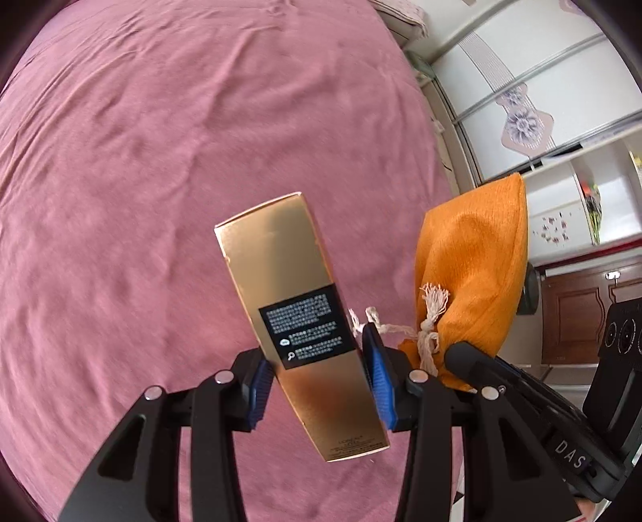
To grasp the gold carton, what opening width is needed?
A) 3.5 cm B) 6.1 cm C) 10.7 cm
A) 3.5 cm
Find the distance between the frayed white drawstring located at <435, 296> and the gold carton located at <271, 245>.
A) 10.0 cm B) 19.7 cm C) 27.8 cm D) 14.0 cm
A) 10.0 cm
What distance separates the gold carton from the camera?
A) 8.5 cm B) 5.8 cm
A) 8.5 cm
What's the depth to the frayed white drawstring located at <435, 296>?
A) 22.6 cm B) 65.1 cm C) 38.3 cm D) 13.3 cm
D) 13.3 cm
